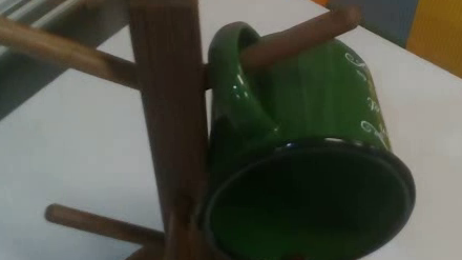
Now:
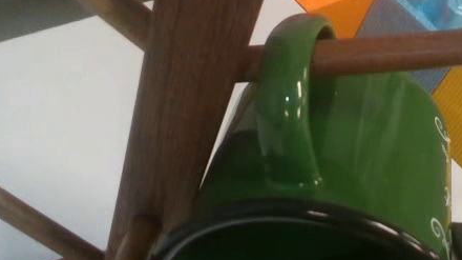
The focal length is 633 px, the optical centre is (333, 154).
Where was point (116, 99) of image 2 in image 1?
[136, 112]
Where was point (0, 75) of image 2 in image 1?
[40, 124]
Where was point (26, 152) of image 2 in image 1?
[83, 178]
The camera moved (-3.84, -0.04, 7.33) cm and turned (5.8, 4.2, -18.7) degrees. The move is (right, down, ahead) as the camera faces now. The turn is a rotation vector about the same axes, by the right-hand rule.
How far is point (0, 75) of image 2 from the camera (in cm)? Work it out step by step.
Match in image 1: (40, 124)
Lens distortion: too large to triangulate
Depth ≈ 45.0 cm
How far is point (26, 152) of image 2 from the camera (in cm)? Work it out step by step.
Match in image 1: (83, 178)
Lens distortion: small
Corrected for the turn = (83, 178) rotated by (-5.8, -4.2, 18.7) degrees = (23, 151)
Disparity in x = 23 - 26 = -3 px, too small to triangulate
Depth ≈ 42.3 cm
